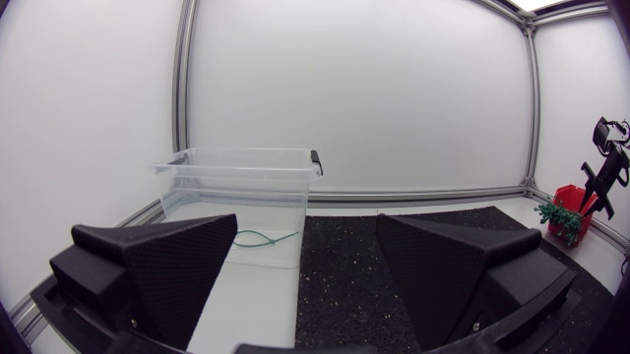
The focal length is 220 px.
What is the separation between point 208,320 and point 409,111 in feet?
2.175

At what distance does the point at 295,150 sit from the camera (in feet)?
1.488

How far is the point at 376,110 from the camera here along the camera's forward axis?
0.590 metres

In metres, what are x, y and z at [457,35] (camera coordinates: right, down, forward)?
(0.500, -0.412, 0.525)

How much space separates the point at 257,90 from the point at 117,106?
373 millimetres

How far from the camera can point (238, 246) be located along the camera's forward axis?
391mm

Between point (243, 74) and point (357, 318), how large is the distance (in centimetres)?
61.4

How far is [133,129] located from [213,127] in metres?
0.248

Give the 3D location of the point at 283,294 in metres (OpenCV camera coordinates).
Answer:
(-0.031, 0.191, 0.276)

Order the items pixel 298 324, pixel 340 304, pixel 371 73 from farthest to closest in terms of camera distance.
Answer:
pixel 371 73, pixel 340 304, pixel 298 324

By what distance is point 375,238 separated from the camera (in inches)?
16.14

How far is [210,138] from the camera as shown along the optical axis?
619 millimetres

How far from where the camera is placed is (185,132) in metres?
0.587

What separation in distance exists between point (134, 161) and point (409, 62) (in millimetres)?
773

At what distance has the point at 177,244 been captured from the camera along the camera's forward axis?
6.3 cm

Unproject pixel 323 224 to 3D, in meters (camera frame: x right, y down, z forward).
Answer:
(0.039, 0.142, 0.477)

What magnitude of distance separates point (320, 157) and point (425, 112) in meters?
0.346

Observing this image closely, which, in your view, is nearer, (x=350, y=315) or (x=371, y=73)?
(x=350, y=315)

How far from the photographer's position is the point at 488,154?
2.005 ft

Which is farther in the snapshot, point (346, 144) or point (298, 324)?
point (346, 144)

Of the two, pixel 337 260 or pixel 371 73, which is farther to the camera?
pixel 371 73

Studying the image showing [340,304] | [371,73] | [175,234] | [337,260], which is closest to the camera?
[175,234]

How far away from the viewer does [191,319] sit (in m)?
0.064
